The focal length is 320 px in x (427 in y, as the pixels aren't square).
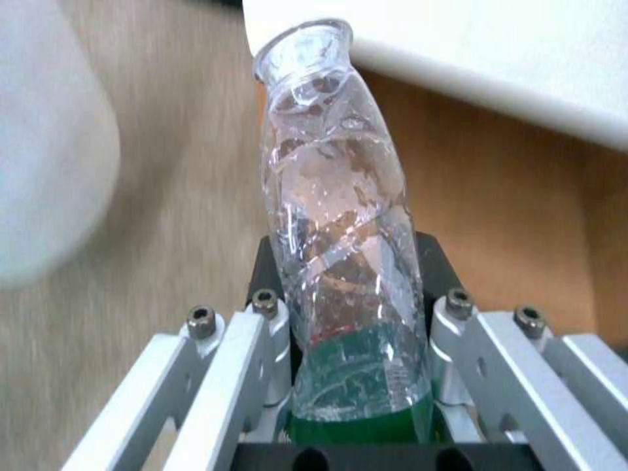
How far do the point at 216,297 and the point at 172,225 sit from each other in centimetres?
10.5

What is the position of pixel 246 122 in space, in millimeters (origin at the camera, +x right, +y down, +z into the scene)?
(-114, -142, 530)

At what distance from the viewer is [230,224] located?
466 millimetres

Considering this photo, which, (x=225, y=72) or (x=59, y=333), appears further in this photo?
(x=225, y=72)

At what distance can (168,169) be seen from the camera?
18.98 inches

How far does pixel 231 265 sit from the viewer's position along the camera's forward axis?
445mm

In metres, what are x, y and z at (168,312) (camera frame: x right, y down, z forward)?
(-0.191, 0.075, 0.415)

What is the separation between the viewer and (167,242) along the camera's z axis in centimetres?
44.5

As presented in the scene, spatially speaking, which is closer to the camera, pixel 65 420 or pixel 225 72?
pixel 65 420

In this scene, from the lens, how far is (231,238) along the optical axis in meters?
0.458

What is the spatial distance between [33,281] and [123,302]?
118mm

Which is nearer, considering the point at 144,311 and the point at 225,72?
the point at 144,311

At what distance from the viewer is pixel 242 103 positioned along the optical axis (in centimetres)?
54.2

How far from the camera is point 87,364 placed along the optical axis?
0.384 metres

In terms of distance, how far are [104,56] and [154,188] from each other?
0.226 m

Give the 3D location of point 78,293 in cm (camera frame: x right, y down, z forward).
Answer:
(-30.6, 5.6, 41.1)

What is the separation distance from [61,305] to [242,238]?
23.4 cm

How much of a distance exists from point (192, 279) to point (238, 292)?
6.3 cm

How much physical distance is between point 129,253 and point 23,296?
0.418 ft

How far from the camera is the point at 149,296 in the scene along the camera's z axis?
0.419m

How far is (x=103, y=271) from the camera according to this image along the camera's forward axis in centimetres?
42.4
